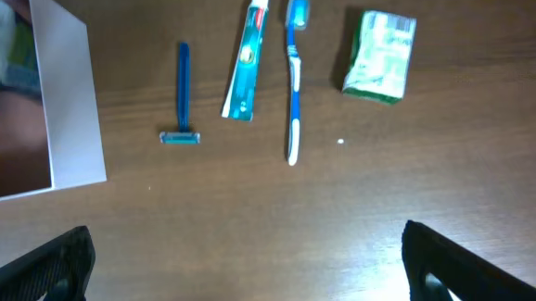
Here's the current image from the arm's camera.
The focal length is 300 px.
Which way, and how far, should the hand shift sideways to be centered on the blue-and-white toothbrush located at 298,8? About 66 mm right.
Approach-axis distance from fingertips to the green packet located at 384,37, please. About 249 mm, forward only.
Would lining up on the green packet located at 384,37 mean heading right? yes
Looking at the gripper, is the blue razor located at 185,137 off to its left or its right? Left, that's it.
Robot, is the toothpaste tube located at 237,106 under 500 mm from your finger tips? yes
